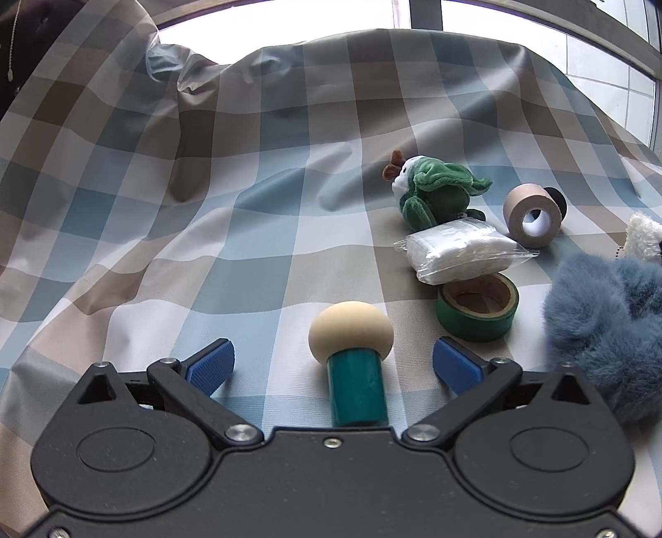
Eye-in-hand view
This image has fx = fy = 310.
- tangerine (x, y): not in view
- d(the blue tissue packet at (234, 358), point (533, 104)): not in the image
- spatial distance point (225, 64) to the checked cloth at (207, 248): 303 millimeters
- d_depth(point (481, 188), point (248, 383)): 77 millimeters
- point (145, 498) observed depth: 35 millimeters
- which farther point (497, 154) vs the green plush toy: point (497, 154)
